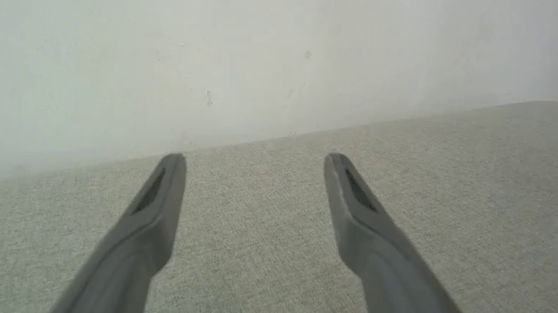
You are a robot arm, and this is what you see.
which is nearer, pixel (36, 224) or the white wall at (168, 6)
Pixel (36, 224).
